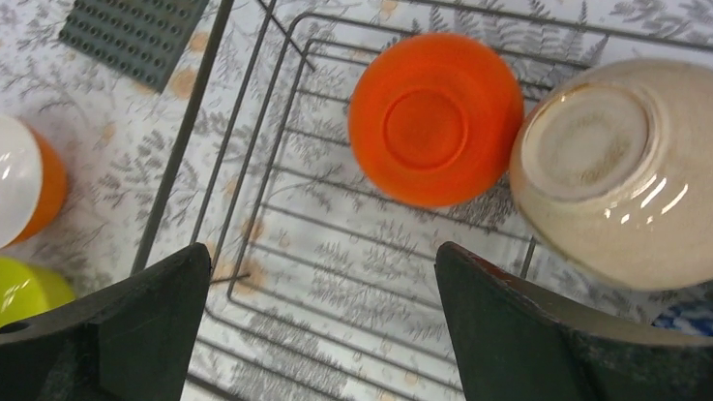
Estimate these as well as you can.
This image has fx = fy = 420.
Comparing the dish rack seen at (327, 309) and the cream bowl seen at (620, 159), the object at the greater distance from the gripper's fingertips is the dish rack.
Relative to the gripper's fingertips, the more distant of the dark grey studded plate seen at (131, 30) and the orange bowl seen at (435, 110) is the dark grey studded plate.
